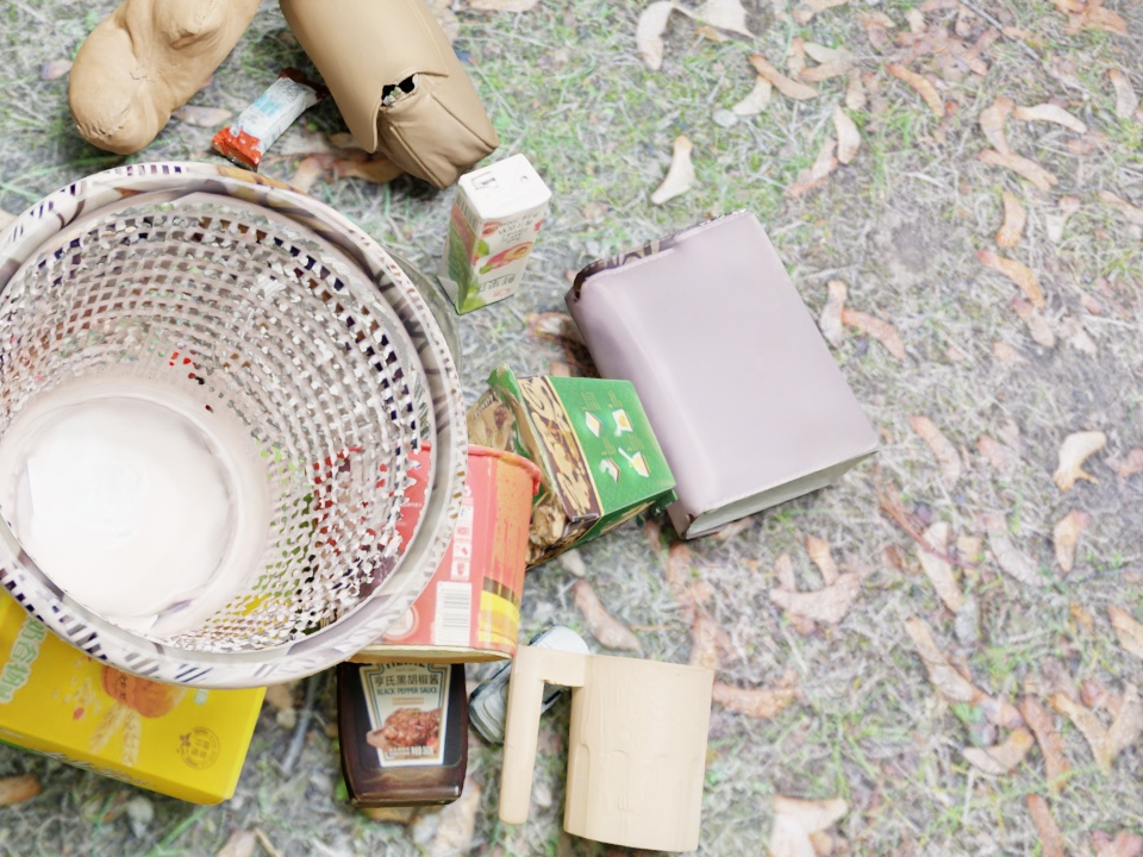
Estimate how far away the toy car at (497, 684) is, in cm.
69.3
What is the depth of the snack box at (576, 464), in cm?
72.1
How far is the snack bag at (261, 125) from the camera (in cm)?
84.2
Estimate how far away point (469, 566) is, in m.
0.57
